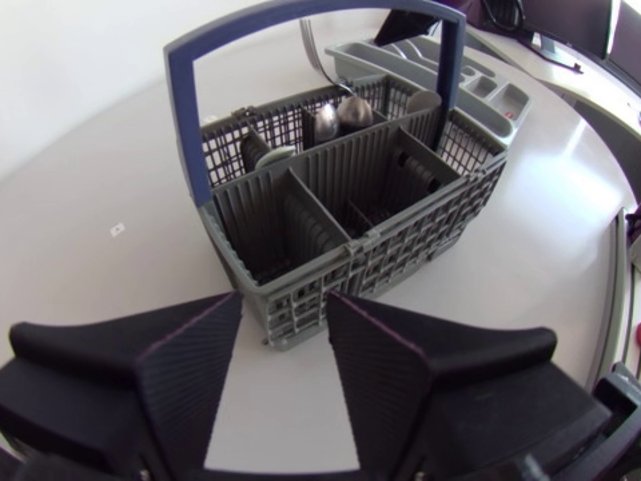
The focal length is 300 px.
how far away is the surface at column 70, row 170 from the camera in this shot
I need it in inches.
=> About 14.3in
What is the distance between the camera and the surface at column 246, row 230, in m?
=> About 0.208m
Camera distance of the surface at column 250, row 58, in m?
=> About 0.595m
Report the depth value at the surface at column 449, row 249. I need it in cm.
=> About 29.0cm
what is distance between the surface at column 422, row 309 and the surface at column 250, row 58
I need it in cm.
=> About 63.9cm
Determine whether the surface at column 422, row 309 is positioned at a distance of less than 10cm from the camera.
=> No
